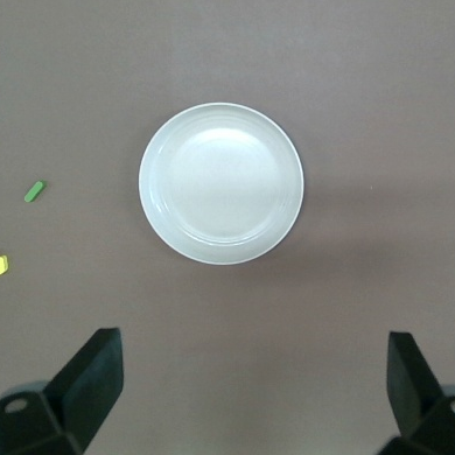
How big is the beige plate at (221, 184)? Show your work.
Real span ≈ 19.9 cm
Edge pixels: (139, 183), (303, 183)
Apparent span = 303 - 139 = 164 px
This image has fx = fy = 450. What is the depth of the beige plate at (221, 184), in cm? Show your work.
Distance = focal length * real span / apparent span = 450 * 19.9 / 164 = 54.6 cm
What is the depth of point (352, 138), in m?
0.562
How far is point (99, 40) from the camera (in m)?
0.543
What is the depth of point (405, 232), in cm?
58.0
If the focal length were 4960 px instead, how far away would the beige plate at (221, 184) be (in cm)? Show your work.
Distance = focal length * real span / apparent span = 4960 * 19.9 / 164 = 601.9 cm
